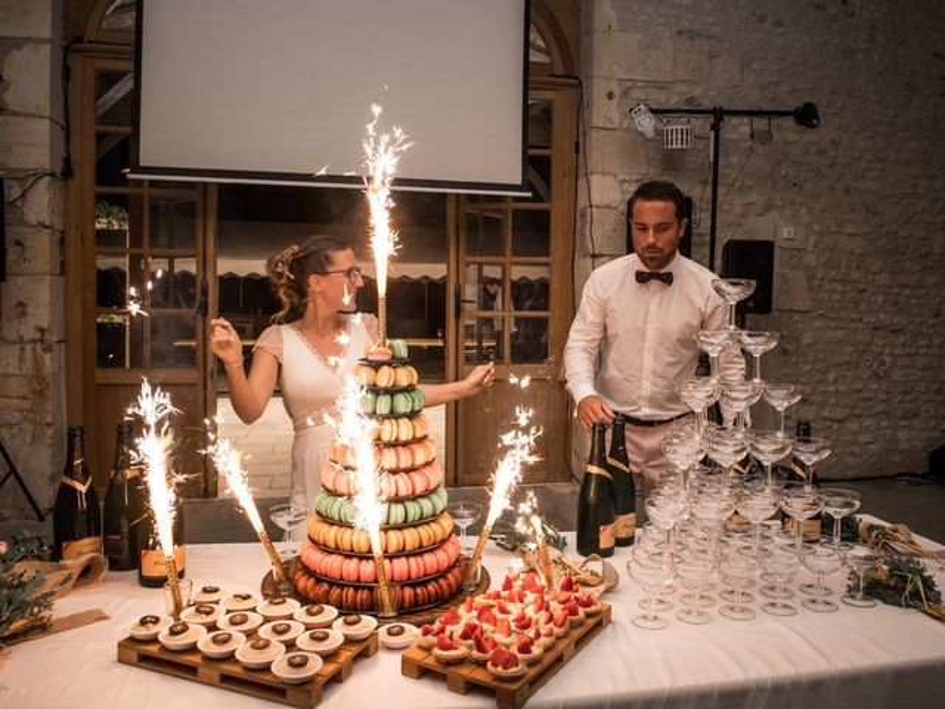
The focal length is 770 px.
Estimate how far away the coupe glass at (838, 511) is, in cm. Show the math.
Endpoints: (840, 488), (840, 550)
Actual size ≈ 14.5 cm
Apparent size = 550 − 488 = 62 px
Depth = focal length × actual size ÷ apparent size = 770 × 14.5 ÷ 62 = 180.1 cm
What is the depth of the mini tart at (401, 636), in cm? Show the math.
Endpoints: (377, 636), (419, 634)
Actual size ≈ 8.0 cm
Apparent size = √((419 − 377)² + (636 − 634)²) = 42 px
Depth = focal length × actual size ÷ apparent size = 770 × 8.0 ÷ 42 = 146.7 cm
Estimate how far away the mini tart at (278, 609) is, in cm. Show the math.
Endpoints: (255, 611), (300, 606)
Actual size ≈ 8.8 cm
Apparent size = √((300 − 255)² + (611 − 606)²) = 45 px
Depth = focal length × actual size ÷ apparent size = 770 × 8.8 ÷ 45 = 150.6 cm
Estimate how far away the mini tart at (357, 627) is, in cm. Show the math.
Endpoints: (331, 627), (377, 627)
Actual size ≈ 8.6 cm
Apparent size = 377 − 331 = 46 px
Depth = focal length × actual size ÷ apparent size = 770 × 8.6 ÷ 46 = 144.0 cm
